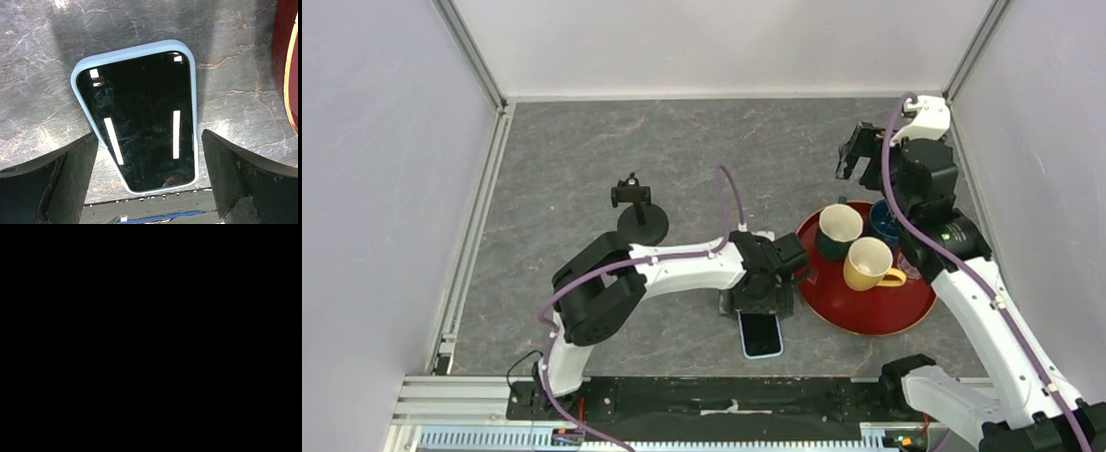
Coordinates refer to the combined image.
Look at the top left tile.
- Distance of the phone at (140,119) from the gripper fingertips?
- 0.9in
